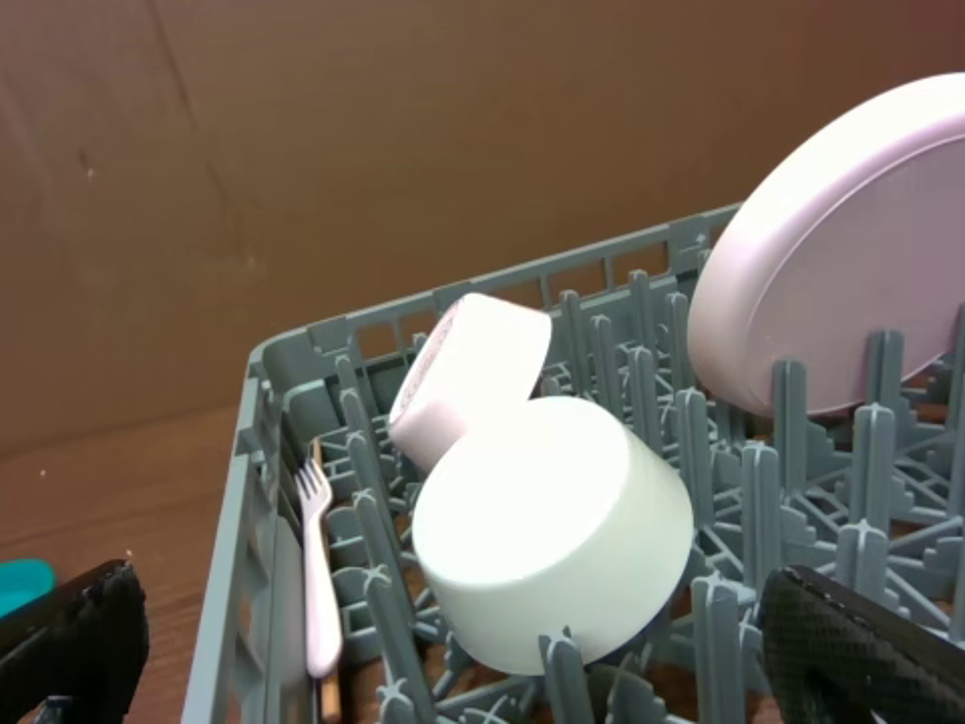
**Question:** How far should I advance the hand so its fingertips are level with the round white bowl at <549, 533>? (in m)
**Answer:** Approximately 0.12 meters

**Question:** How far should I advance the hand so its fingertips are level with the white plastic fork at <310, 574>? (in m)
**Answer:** Approximately 0.18 meters

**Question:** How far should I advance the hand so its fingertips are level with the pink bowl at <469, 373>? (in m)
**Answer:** Approximately 0.23 meters

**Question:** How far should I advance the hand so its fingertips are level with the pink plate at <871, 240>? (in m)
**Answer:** Approximately 0.20 meters

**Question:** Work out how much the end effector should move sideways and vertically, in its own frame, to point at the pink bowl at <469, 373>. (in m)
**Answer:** 0.01 meters right / 0.08 meters down

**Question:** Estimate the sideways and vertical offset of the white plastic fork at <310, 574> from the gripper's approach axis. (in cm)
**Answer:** 7 centimeters left / 16 centimeters down

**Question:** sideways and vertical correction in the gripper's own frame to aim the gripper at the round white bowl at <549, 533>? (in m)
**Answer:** 0.03 meters right / 0.08 meters down

